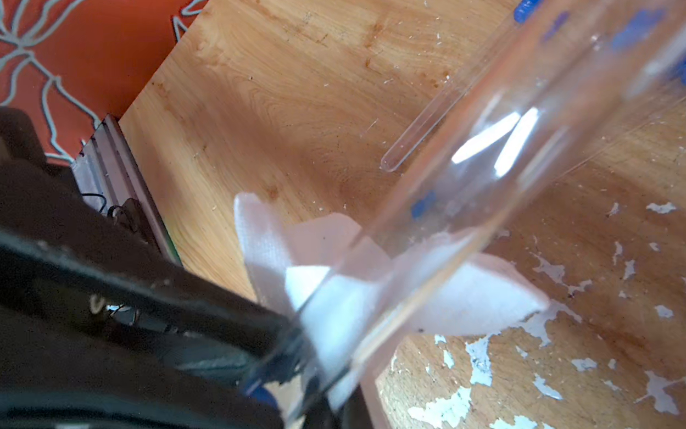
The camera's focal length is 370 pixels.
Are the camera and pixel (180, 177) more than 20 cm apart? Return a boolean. True
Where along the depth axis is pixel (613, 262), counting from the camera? About 20.1 cm.
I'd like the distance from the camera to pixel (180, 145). About 44.6 cm.
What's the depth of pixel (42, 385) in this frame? About 5.9 cm.
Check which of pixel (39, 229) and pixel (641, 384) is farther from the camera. Pixel (641, 384).
